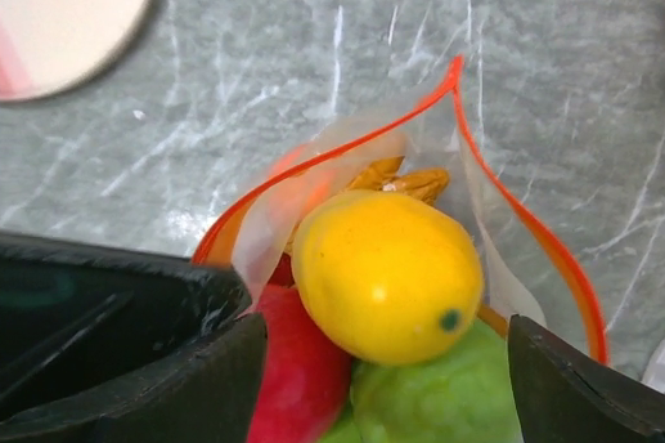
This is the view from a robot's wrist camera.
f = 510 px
L/R of the red apple at pixel (308,371) w.r.t. gripper: left
required lateral move for the green bumpy fruit at pixel (436,421): right
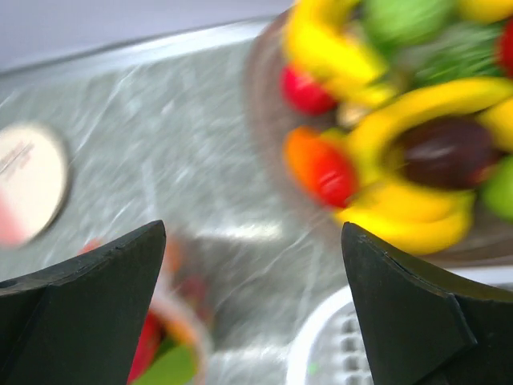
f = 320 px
L/R of the green fruit at pixel (397,22) w.r.t. gripper: right
required lateral move for the red apple at pixel (301,91): right
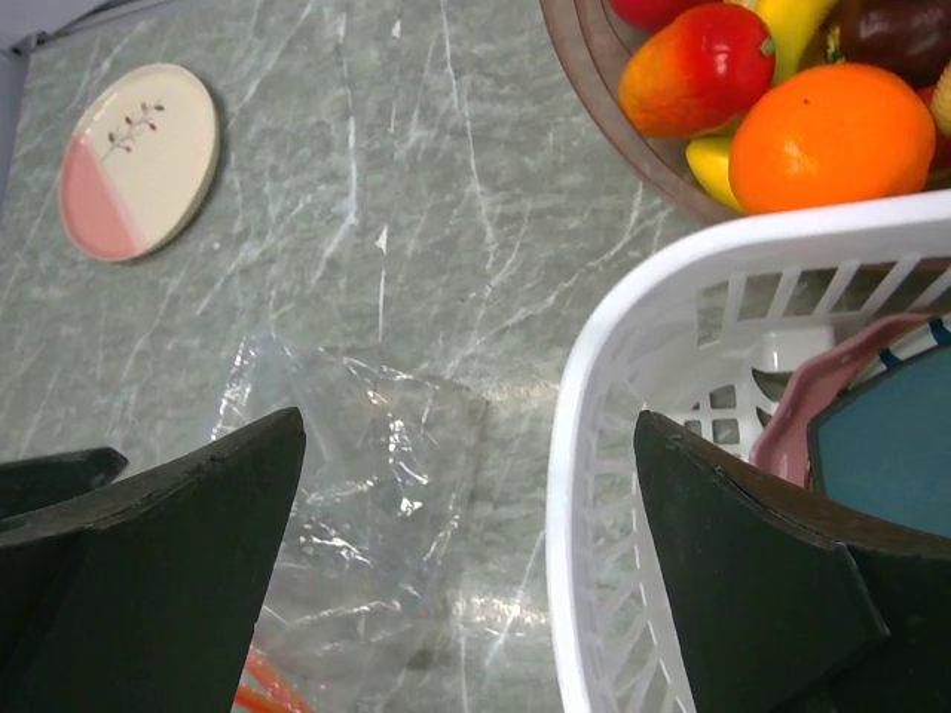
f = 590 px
L/R of the banana at pixel (800,23) w.r.t. gripper: right
required lateral move for the orange: right
